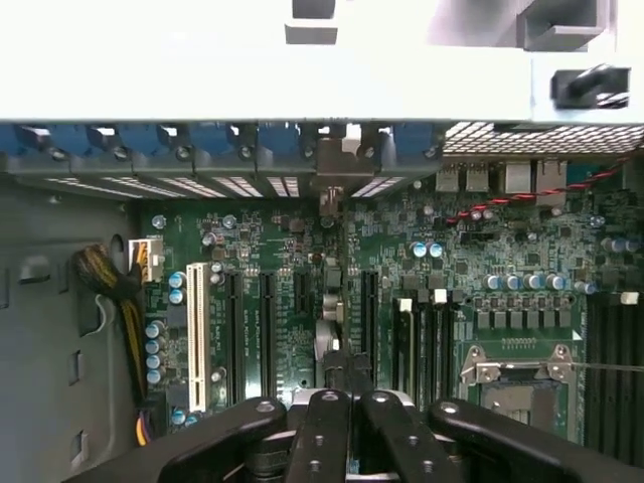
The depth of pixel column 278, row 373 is 9.5 inches.
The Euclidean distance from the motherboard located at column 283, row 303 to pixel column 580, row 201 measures 7.7 inches.
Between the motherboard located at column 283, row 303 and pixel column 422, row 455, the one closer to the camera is pixel column 422, row 455.
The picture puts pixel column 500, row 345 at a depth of 9.7 inches.
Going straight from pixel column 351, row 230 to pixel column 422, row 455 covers 6.7 inches.
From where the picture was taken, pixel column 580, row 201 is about 9.7 inches away.
